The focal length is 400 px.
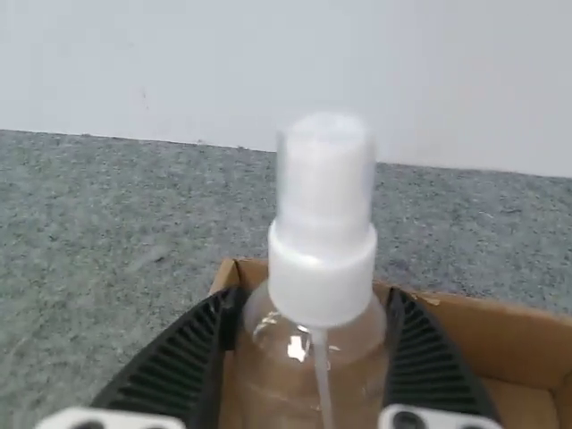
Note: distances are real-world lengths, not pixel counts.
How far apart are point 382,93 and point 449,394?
354mm

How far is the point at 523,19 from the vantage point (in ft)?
1.056

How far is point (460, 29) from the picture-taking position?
1.099ft

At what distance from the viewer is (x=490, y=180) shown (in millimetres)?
390

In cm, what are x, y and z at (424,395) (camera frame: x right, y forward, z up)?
(2.7, 8.3, -3.7)

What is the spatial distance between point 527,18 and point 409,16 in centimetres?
9.2

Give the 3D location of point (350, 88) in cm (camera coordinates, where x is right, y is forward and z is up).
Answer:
(5.6, 39.8, 12.4)

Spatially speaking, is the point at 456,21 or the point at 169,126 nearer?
the point at 456,21

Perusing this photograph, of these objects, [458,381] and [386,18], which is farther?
[386,18]

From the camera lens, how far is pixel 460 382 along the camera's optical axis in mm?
88

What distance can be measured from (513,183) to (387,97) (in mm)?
146

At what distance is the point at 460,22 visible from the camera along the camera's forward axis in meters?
0.331

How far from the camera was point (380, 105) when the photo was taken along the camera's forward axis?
1.333 ft

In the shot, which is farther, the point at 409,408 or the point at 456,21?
the point at 456,21

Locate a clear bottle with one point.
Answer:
(318,330)

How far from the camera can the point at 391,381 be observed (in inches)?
3.35

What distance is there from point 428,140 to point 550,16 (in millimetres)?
148

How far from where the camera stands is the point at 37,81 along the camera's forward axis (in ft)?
1.419
